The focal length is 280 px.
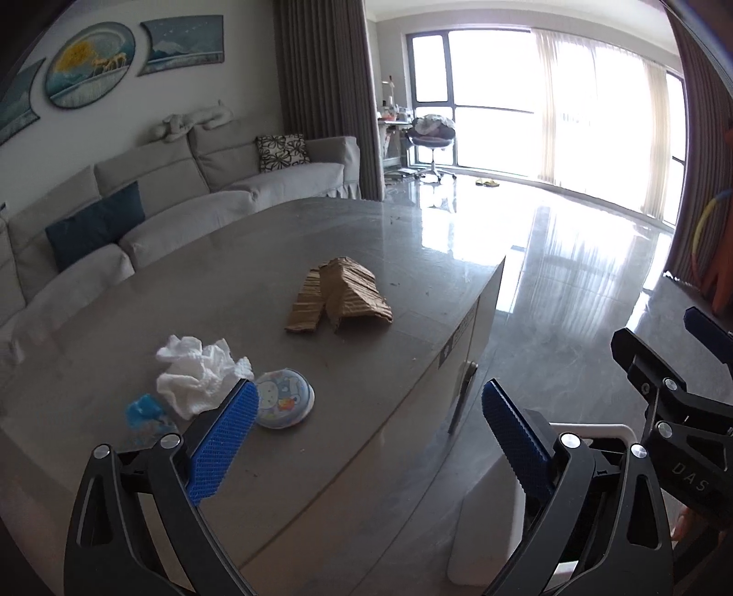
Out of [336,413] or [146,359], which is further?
[146,359]

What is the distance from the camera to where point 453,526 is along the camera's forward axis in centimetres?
40.9

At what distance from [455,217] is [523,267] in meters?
0.85

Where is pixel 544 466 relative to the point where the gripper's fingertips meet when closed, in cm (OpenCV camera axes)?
(5.0, 1.0, -7.2)

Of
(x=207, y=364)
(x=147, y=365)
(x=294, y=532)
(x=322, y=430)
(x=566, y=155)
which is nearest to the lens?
(x=294, y=532)

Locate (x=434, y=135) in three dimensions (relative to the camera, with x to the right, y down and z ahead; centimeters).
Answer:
(75.1, -193.2, 270.0)

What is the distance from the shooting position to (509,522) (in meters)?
0.21

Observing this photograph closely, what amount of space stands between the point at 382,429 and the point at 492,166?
3.81 m

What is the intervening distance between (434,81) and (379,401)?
13.458 feet

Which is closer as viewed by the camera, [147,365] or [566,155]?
[147,365]

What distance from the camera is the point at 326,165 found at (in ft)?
5.52

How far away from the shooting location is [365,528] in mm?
426

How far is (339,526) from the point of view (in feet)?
0.69

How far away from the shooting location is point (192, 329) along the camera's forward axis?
0.31m

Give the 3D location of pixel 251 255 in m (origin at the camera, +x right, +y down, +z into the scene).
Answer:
(-0.211, -0.094, 0.478)

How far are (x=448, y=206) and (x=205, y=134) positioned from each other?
6.243 ft

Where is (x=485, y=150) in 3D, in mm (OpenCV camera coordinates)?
(1524, -2030, 3010)

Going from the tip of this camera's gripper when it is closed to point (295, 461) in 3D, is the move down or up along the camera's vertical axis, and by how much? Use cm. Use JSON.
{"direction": "down", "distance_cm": 7.4}

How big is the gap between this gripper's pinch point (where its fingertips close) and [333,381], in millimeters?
111

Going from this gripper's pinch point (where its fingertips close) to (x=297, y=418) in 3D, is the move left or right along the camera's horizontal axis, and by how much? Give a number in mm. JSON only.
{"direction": "left", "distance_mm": 52}

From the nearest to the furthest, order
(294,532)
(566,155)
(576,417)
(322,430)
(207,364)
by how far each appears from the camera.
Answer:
(294,532) < (322,430) < (207,364) < (576,417) < (566,155)

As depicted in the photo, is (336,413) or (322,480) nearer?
(322,480)

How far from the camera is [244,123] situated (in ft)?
5.50

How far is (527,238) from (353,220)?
137.9cm

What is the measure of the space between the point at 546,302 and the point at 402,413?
100.9 cm

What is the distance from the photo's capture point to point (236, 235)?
0.59 meters

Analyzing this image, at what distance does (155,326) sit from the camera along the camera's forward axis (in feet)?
1.04
